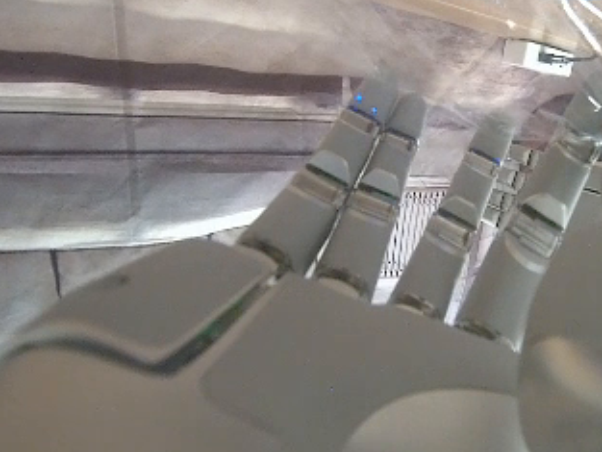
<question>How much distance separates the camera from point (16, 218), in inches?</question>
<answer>roughly 27.6 in</answer>
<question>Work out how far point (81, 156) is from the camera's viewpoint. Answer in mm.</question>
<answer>roughly 694 mm</answer>
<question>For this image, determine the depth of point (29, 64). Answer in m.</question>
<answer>roughly 0.655 m</answer>
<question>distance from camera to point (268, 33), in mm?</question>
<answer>roughly 694 mm</answer>
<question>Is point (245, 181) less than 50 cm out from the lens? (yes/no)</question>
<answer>no</answer>
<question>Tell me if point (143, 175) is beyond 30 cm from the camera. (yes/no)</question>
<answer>yes</answer>
